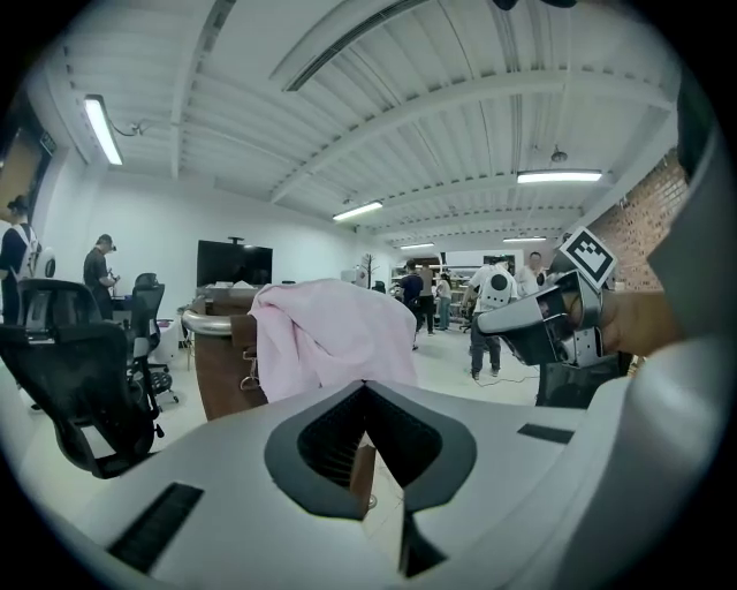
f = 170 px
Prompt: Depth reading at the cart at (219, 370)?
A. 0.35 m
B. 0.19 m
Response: B

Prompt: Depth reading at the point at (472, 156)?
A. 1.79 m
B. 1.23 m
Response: A

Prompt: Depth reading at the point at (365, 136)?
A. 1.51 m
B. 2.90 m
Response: A

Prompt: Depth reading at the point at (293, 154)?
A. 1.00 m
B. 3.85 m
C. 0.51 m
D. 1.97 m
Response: D

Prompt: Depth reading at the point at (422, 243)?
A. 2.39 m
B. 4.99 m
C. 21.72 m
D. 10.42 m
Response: B

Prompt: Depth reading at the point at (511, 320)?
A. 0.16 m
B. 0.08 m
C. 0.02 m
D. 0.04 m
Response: A

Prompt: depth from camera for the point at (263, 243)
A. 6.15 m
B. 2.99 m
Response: B

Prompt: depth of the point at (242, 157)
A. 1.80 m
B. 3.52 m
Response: A

